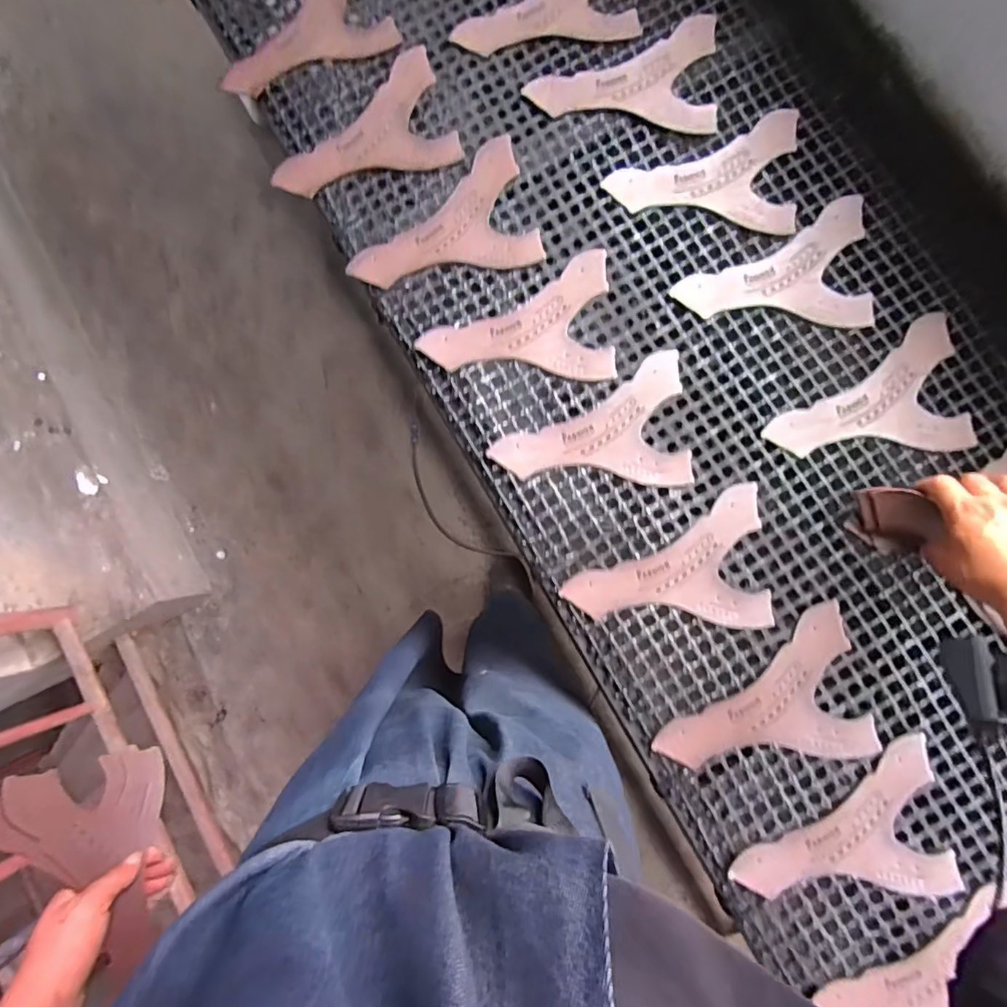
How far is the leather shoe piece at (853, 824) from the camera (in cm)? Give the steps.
Opposite edges: (727, 875), (960, 875)
Physical size ≈ 22.5 cm
Apparent size = 960 - 727 = 233 px
Focal length ≈ 550 px
Depth = focal length × physical size / apparent size = 550 × 22.5 / 233 = 53.1 cm
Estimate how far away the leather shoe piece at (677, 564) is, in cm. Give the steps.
Opposite edges: (559, 595), (771, 595)
Physical size ≈ 21.8 cm
Apparent size = 771 - 559 = 212 px
Depth = focal length × physical size / apparent size = 550 × 21.8 / 212 = 56.6 cm
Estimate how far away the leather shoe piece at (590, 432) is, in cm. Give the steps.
Opposite edges: (486, 452), (690, 452)
Physical size ≈ 21.5 cm
Apparent size = 690 - 486 = 204 px
Depth = focal length × physical size / apparent size = 550 × 21.5 / 204 = 58.0 cm
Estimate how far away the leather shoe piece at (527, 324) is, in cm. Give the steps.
Opposite edges: (434, 362), (612, 347)
Physical size ≈ 19.3 cm
Apparent size = √((612 - 434)² + (362 - 347)²) = 179 px
Depth = focal length × physical size / apparent size = 550 × 19.3 / 179 = 59.3 cm
